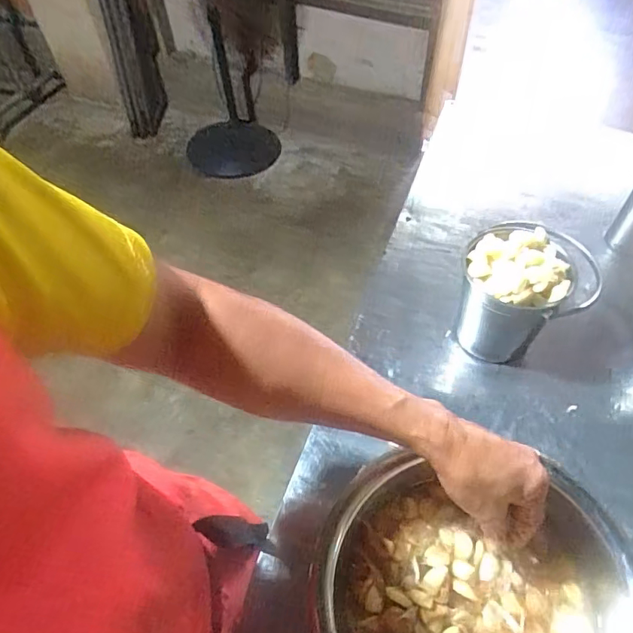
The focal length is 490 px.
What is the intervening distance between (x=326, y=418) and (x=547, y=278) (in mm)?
336

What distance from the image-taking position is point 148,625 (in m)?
0.26

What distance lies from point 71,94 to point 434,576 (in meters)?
2.41

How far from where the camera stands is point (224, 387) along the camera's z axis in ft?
1.29

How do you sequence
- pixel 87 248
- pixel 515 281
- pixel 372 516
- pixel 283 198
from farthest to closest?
1. pixel 283 198
2. pixel 515 281
3. pixel 372 516
4. pixel 87 248

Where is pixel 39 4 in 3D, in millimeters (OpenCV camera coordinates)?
(-1019, -1143, 2067)

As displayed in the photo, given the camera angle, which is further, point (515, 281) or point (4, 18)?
point (4, 18)

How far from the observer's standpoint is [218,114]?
2.18m

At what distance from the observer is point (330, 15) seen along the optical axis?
173.9 cm

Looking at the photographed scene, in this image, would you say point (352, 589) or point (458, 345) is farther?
point (458, 345)

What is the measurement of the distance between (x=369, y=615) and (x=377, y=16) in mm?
1836

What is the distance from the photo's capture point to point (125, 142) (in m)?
2.24

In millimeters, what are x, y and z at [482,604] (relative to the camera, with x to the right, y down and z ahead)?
(161, 277, 426)

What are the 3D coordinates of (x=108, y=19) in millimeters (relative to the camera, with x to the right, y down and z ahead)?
(-752, -1077, 2018)

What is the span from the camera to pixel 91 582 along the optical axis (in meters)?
0.23

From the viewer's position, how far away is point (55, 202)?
0.28 m

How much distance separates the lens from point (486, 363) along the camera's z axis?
64.8 centimetres

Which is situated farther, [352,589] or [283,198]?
[283,198]

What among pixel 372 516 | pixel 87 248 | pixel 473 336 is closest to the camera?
pixel 87 248

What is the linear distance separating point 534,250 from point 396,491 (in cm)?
32.8

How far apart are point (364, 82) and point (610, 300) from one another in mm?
1458

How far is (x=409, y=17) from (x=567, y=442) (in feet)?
5.51

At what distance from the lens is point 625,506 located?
52.1 centimetres
